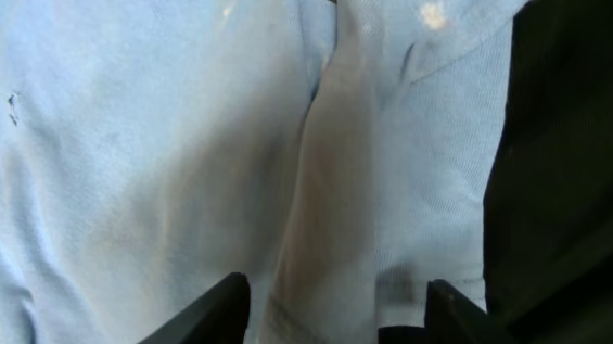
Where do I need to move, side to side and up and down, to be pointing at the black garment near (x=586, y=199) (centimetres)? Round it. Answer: right 9 cm, up 1 cm
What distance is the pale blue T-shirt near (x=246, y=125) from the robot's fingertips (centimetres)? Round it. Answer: roughly 6 cm
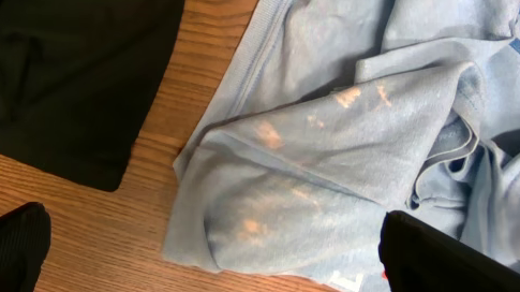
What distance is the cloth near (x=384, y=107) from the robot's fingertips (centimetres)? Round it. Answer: roughly 14 cm
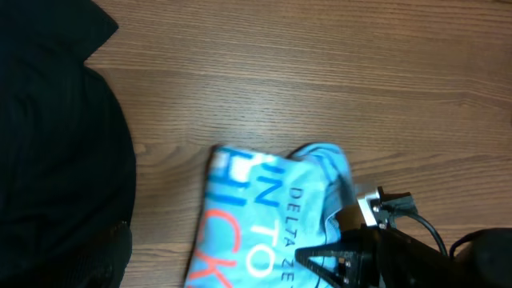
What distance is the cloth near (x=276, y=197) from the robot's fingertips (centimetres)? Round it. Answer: roughly 24 cm
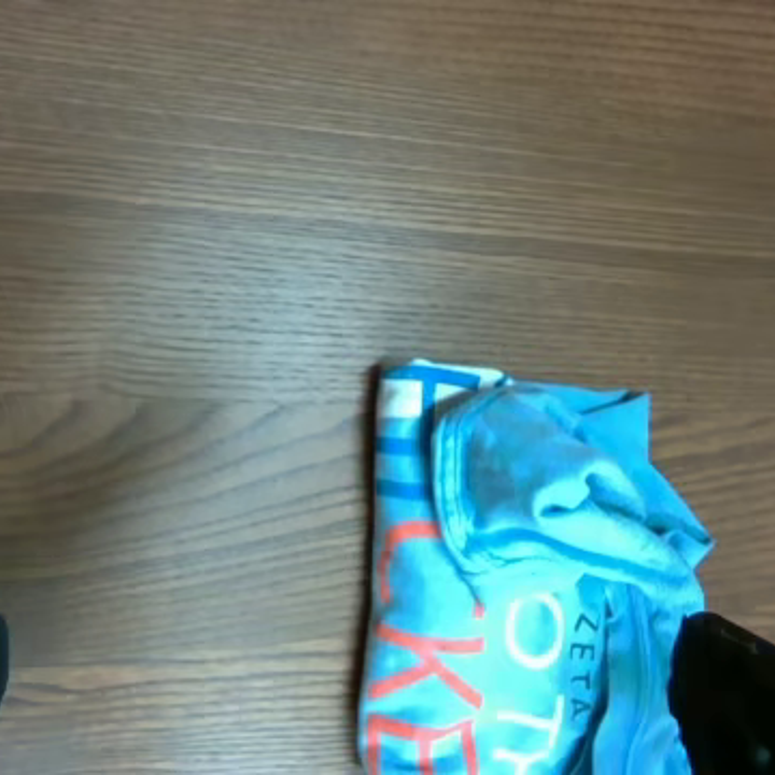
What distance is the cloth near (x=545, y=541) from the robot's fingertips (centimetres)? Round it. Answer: roughly 24 cm
